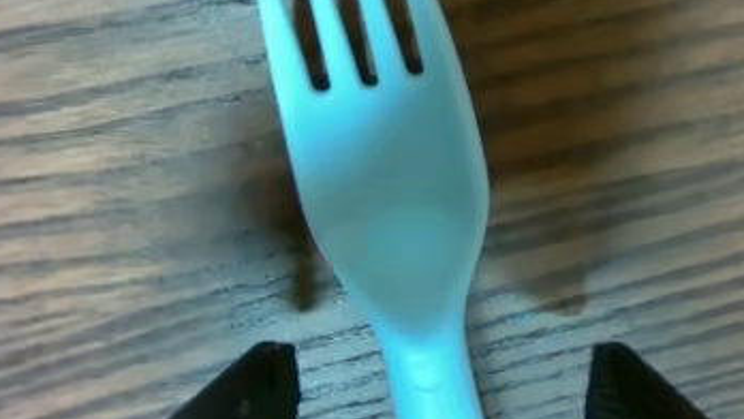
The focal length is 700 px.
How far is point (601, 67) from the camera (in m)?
0.094
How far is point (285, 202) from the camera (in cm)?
10.0
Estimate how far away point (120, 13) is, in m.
0.090
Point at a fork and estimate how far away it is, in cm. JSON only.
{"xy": [381, 140], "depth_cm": 8.9}
